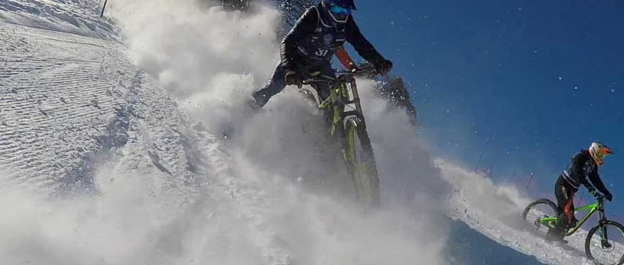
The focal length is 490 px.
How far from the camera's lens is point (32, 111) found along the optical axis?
4847mm

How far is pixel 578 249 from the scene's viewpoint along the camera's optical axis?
941cm

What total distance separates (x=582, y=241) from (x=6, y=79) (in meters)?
11.5

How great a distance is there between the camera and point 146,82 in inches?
329

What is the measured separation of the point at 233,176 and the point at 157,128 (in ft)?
4.22

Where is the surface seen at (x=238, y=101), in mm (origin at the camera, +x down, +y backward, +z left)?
(-501, -7840, 1149)

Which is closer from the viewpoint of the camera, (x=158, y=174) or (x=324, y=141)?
(x=158, y=174)

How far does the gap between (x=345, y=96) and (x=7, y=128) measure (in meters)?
3.90

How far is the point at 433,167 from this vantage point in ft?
31.7

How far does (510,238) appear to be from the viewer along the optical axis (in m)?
7.66

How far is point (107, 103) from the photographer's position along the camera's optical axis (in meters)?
6.15

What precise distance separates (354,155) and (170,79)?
4378 millimetres

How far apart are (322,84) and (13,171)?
4169mm

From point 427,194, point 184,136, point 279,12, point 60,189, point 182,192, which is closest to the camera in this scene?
point 60,189

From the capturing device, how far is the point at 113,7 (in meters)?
19.7

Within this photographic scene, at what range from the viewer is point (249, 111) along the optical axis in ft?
25.1

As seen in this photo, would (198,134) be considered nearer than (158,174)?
No

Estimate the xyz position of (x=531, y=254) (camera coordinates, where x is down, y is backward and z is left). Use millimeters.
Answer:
(1647, -6537, -2967)

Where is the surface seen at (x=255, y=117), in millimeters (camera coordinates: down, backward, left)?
(-223, -7469, 841)

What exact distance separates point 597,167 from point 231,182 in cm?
757

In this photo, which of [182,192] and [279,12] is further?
[279,12]

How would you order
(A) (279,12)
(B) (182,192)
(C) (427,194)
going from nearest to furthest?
(B) (182,192)
(C) (427,194)
(A) (279,12)

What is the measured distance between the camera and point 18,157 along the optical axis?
3.82 metres
